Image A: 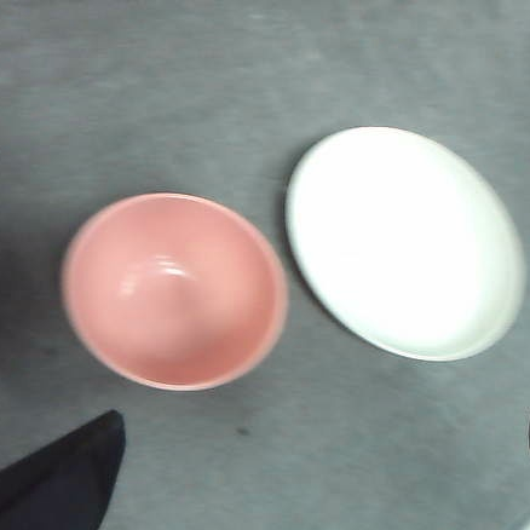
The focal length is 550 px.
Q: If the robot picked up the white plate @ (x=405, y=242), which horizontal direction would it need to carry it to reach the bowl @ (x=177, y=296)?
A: Left.
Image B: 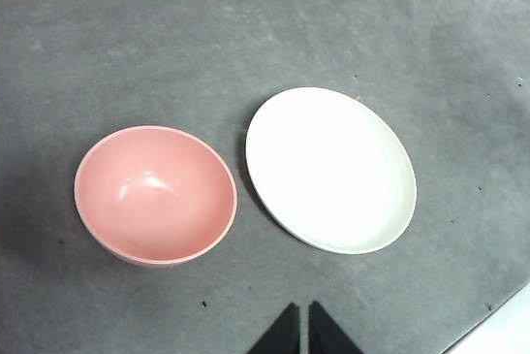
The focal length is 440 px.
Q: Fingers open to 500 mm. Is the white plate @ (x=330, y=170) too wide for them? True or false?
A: False.
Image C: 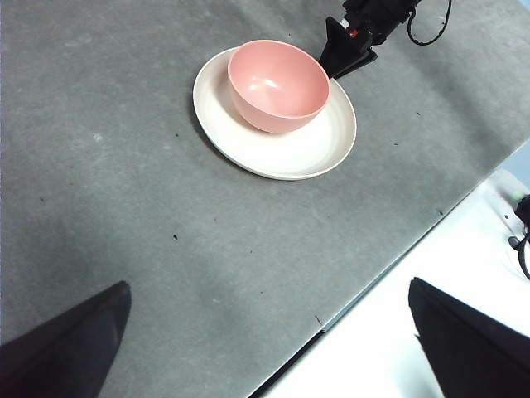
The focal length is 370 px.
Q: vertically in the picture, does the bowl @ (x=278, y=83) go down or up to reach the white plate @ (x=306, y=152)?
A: Down.
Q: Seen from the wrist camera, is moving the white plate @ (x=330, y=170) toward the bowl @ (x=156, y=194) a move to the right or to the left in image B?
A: Left.
